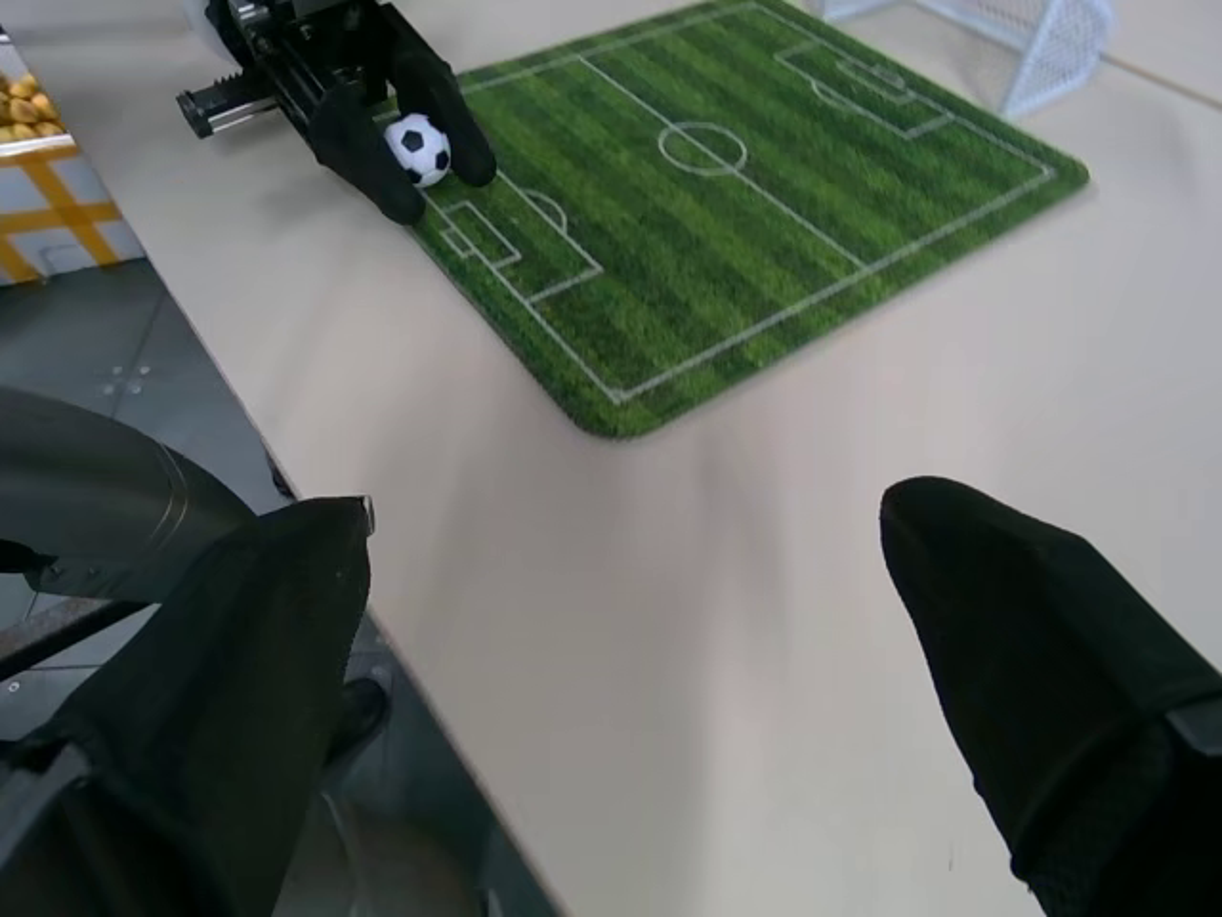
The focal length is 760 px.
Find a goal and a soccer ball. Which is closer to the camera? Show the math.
Goal: at (1054, 67), depth ≈ 32.0 cm
Soccer ball: at (417, 144), depth ≈ 25.5 cm
Compare the depths: 25.5 < 32.0
Answer: soccer ball
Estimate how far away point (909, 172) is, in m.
0.294
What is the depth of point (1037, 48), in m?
0.307
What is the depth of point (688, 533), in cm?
19.6
